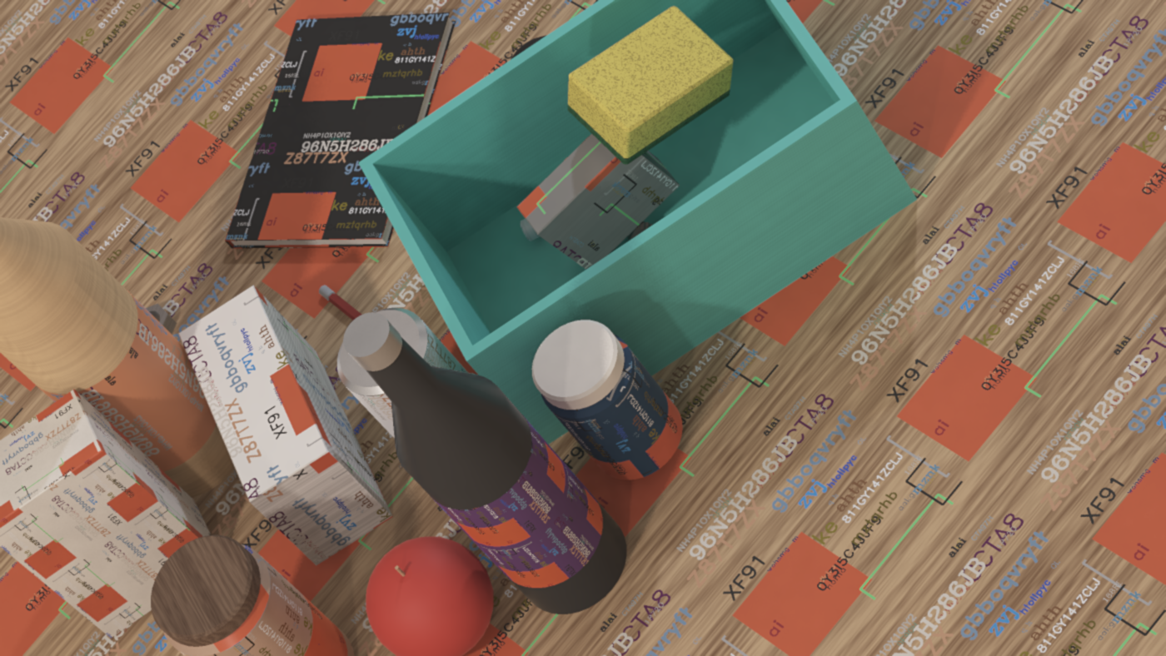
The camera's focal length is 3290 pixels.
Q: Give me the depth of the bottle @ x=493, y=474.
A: Approx. 2.00 meters.
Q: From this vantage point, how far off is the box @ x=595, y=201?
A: Approx. 2.20 meters.
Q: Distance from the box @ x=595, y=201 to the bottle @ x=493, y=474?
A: Approx. 0.28 meters.
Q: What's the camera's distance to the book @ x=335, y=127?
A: Approx. 2.42 meters.
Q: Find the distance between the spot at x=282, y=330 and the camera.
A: Approx. 2.26 meters.
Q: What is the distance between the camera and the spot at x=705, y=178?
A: Approx. 2.27 meters.
